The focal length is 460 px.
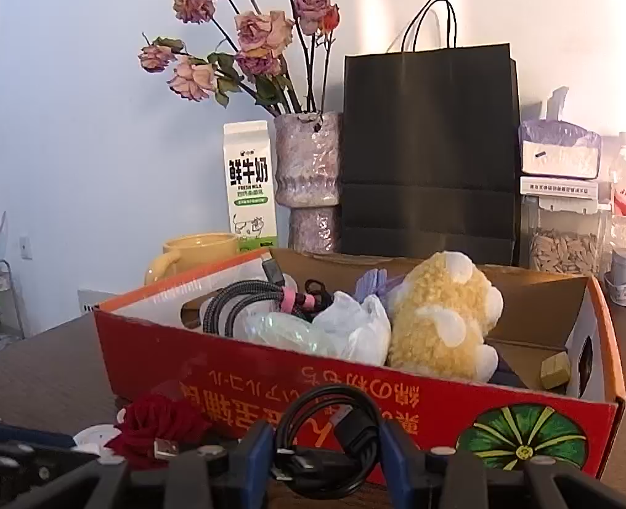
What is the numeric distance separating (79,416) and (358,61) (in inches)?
23.26

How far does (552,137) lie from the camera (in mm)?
499

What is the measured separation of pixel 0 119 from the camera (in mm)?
1478

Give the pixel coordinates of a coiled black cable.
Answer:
(329, 451)

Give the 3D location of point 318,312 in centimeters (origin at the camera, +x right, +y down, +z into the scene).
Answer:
(0.4, 4.4, 34.9)

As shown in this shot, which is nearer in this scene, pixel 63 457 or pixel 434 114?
pixel 63 457

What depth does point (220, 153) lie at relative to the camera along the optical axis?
0.94 metres

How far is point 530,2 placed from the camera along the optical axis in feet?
1.91

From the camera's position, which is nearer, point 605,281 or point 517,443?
point 517,443

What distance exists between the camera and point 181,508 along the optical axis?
6.6 cm

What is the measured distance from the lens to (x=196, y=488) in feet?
0.24

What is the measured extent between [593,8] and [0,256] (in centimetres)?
211.4

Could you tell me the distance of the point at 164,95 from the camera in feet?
3.26

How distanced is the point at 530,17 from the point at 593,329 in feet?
1.82

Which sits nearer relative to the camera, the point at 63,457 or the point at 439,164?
the point at 63,457

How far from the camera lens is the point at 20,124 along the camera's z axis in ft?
4.54

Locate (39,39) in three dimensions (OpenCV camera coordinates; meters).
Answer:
(-0.934, -0.783, 1.254)

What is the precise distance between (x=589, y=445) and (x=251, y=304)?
0.24 meters
